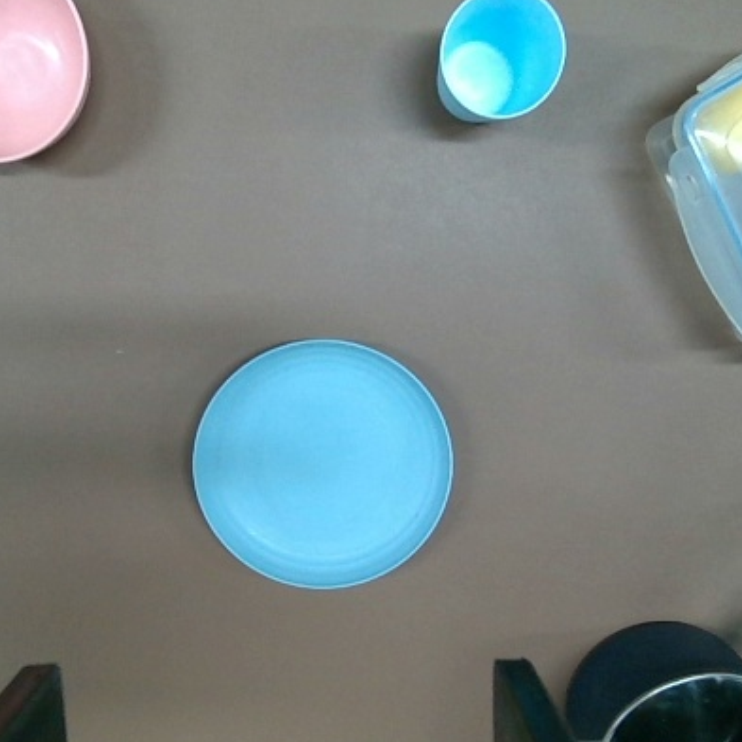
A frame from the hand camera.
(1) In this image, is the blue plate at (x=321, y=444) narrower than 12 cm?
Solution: No
